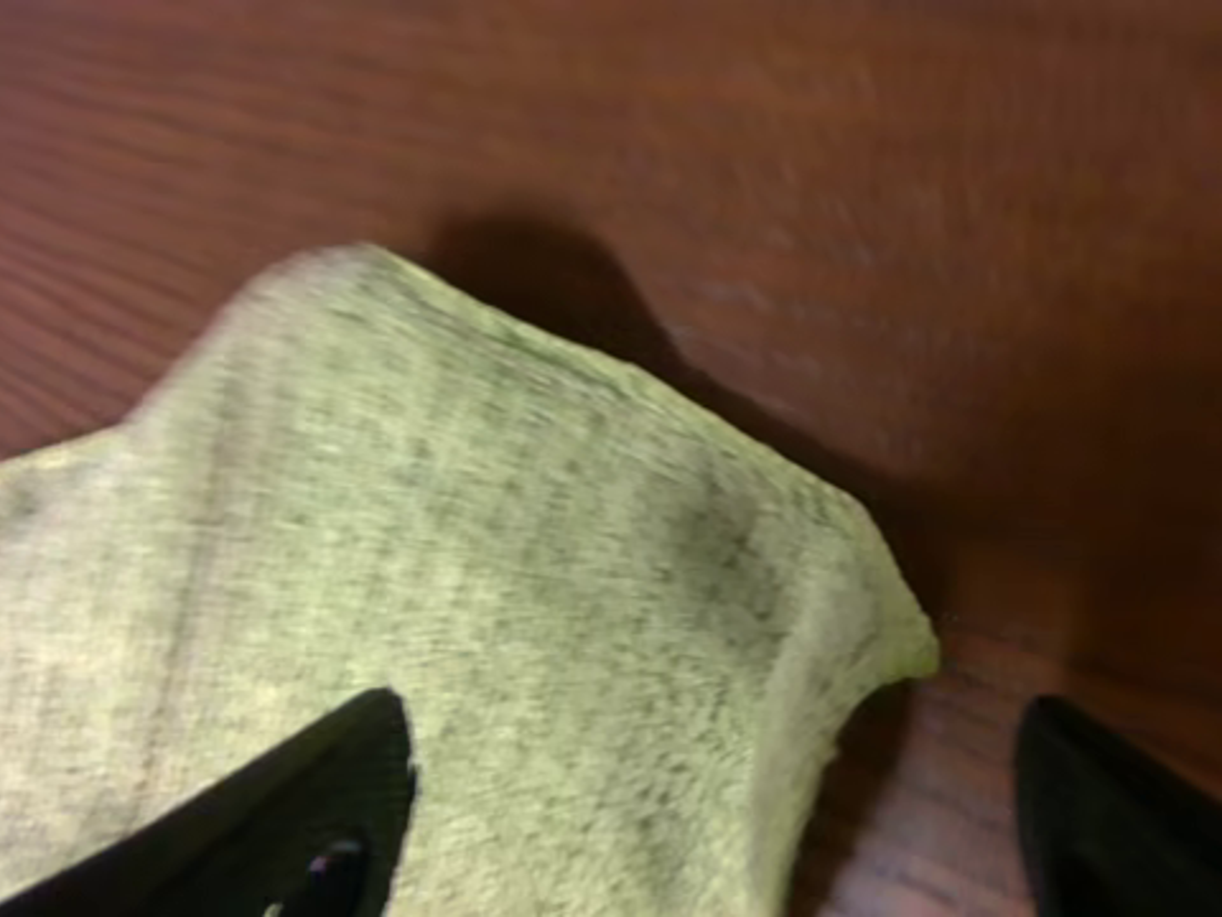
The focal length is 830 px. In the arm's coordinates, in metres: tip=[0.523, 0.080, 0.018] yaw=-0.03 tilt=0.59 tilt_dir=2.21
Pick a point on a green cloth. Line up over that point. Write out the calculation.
Green cloth: pixel (403, 500)
Where the gripper would land: (766, 709)
Offset right in the image ≈ -0.068 m
Offset up in the image ≈ 0.027 m
Image right, in the arm's axes = (cos(yaw), sin(yaw)) = (cos(-0.03), sin(-0.03)) = (1.000, -0.030)
Image up, in the arm's axes = (-sin(yaw), cos(yaw)) = (0.030, 1.000)
Move = offset right × image right + offset up × image up = -0.068 × (1.000, -0.030) + 0.027 × (0.030, 1.000) = (-0.067, 0.029) m
Target = tip + move = (0.523, 0.080) + (-0.067, 0.029) = (0.456, 0.109) m
Length of the move = √((-0.067)² + 0.029²) = 0.073 m
Already lined up (within 0.02 m)? 0.073 ≥ 0.02, so no
